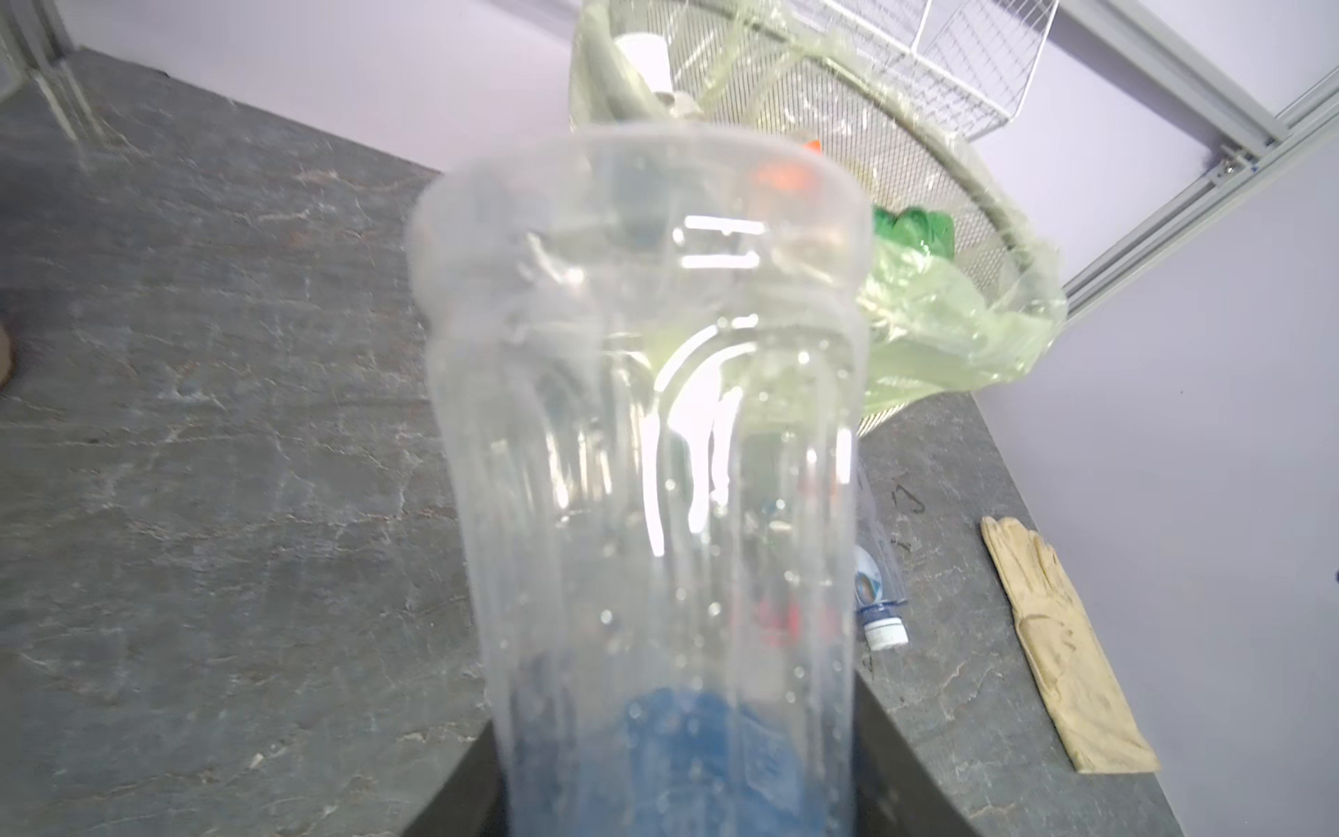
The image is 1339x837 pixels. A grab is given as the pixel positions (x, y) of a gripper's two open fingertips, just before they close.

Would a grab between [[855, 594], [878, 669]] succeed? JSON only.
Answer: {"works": true}

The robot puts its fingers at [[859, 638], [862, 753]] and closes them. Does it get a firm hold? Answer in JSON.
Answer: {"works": false, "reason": "finger_hits_object"}

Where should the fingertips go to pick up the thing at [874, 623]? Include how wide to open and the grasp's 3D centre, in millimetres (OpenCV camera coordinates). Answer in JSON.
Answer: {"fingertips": [[840, 603], [904, 656]], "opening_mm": 71, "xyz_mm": [172, 181, 419]}

